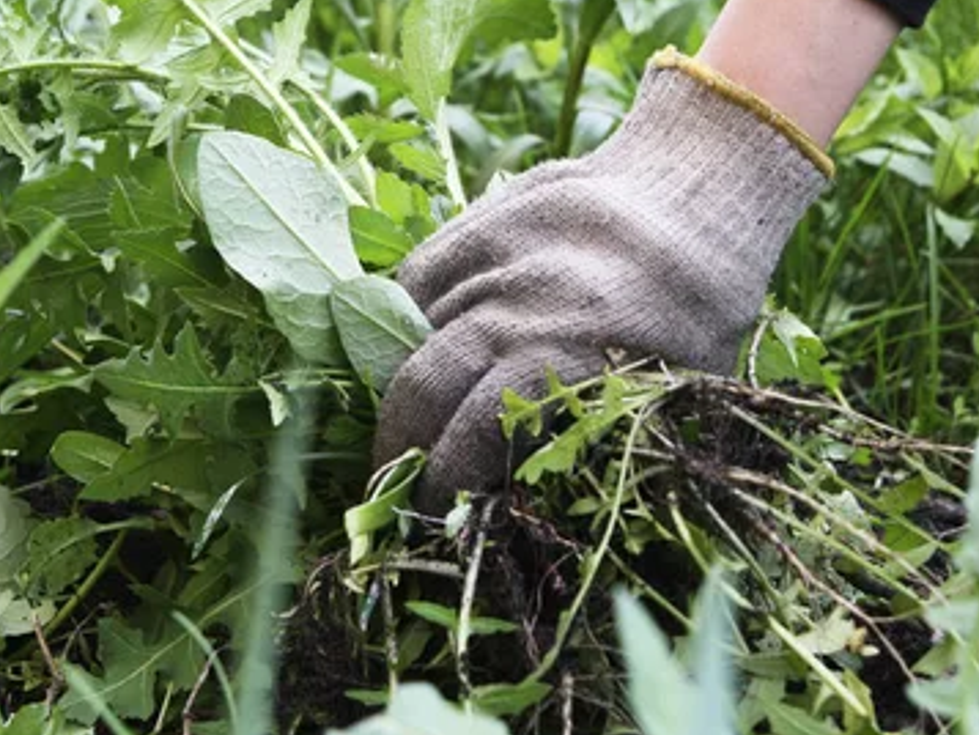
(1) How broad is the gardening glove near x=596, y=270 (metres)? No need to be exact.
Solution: 0.09
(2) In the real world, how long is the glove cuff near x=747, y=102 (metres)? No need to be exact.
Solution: 0.08
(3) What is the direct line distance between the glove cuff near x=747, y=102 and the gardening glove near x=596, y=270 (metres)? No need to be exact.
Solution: 0.09
